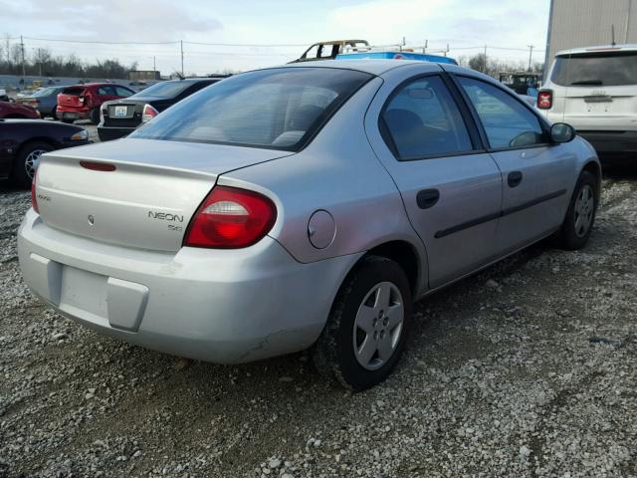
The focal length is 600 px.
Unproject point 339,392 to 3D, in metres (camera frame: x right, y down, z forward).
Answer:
(0.10, 0.72, 2.77)

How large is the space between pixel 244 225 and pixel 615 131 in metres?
6.83

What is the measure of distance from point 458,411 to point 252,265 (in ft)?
3.89

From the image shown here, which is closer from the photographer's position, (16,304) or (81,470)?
(81,470)

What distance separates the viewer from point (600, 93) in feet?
24.9

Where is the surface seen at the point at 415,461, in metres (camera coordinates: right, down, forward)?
(0.38, 0.86, 2.31)

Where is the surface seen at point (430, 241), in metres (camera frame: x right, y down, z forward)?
(0.56, 0.01, 2.96)

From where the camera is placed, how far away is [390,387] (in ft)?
9.25

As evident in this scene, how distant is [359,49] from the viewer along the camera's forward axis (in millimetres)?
10578

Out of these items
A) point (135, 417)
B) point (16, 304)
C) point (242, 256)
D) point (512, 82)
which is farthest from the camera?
point (512, 82)

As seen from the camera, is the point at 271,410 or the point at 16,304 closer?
the point at 271,410

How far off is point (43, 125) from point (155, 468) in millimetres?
6907

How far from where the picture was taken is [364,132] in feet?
8.90

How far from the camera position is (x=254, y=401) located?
2725 millimetres

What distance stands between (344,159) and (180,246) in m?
0.81

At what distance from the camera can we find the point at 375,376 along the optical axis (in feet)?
9.12

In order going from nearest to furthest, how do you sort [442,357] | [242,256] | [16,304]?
[242,256] → [442,357] → [16,304]

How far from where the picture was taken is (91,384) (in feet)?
9.41

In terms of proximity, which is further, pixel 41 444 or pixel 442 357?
pixel 442 357

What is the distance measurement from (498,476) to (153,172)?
1.74 metres

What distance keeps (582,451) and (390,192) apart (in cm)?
131

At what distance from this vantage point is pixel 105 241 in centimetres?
241

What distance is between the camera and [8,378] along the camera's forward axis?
9.55 ft
